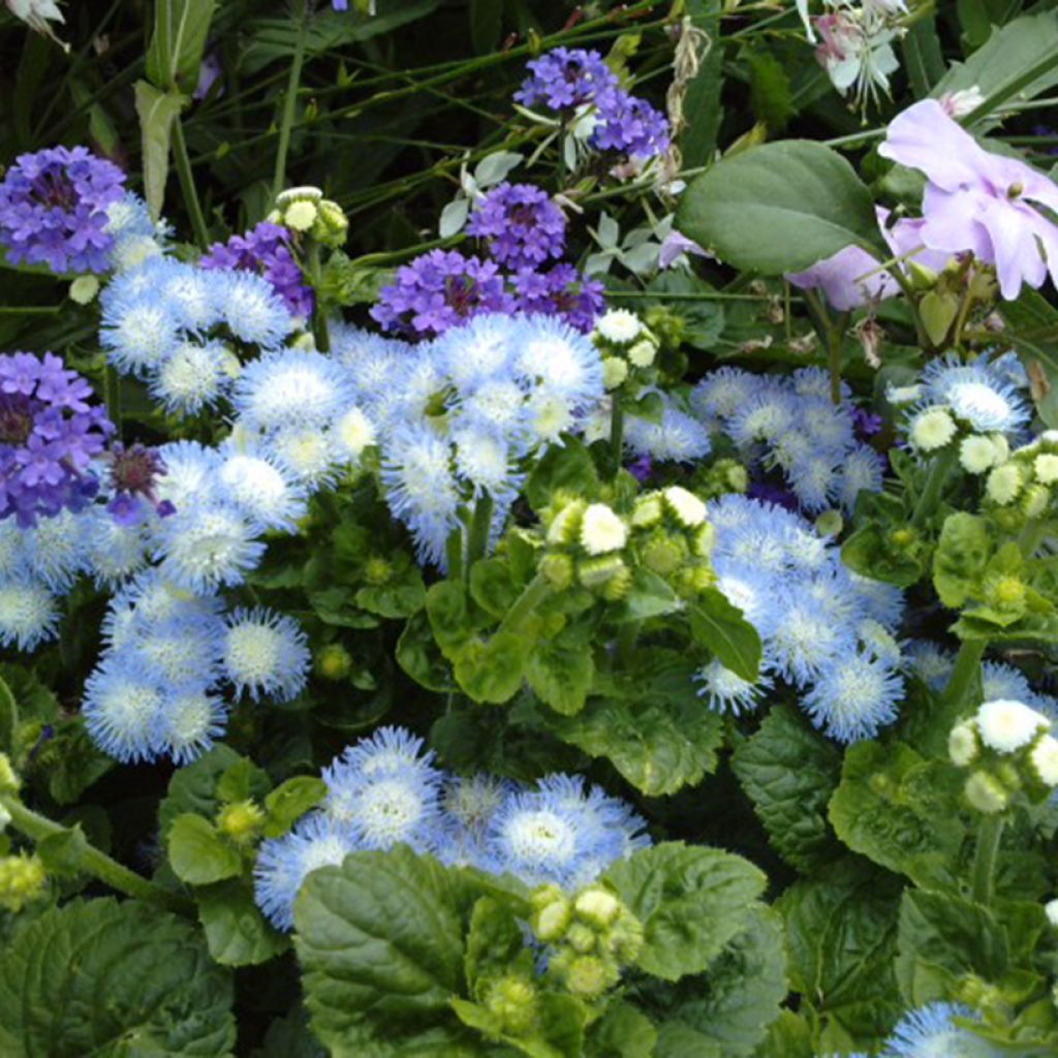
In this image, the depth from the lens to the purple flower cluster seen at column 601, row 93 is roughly 61.7 centimetres.
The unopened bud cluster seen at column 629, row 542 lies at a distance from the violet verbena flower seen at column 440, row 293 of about 12.7 centimetres.
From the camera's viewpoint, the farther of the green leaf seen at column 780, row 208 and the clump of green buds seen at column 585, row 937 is the green leaf.
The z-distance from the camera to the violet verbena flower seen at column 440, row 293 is 57.2 centimetres.
